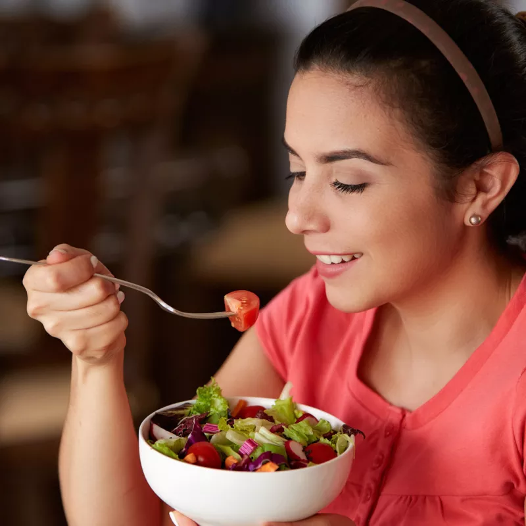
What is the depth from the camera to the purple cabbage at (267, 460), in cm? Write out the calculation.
Edge pixels: (248, 464), (286, 462)
True size across the view ≈ 2.4 cm
Size in the image = √((286 − 248)² + (464 − 462)²) = 38 px
Focal length ≈ 1460 px
Distance = focal length × true size ÷ size in the image = 1460 × 2.4 ÷ 38 = 92.2 cm
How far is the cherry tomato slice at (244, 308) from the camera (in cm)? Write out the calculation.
Edge pixels: (241, 290), (241, 332)
True size across the view ≈ 3.1 cm
Size in the image = 332 − 290 = 42 px
Distance = focal length × true size ÷ size in the image = 1460 × 3.1 ÷ 42 = 107.8 cm
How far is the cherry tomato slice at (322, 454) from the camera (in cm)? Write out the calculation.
Edge pixels: (305, 453), (336, 453)
True size across the view ≈ 2.1 cm
Size in the image = 336 − 305 = 31 px
Distance = focal length × true size ÷ size in the image = 1460 × 2.1 ÷ 31 = 98.9 cm
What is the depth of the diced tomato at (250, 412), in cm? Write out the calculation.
Edge pixels: (238, 412), (263, 411)
True size across the view ≈ 1.8 cm
Size in the image = √((263 − 238)² + (412 − 411)²) = 25 px
Distance = focal length × true size ÷ size in the image = 1460 × 1.8 ÷ 25 = 105.1 cm
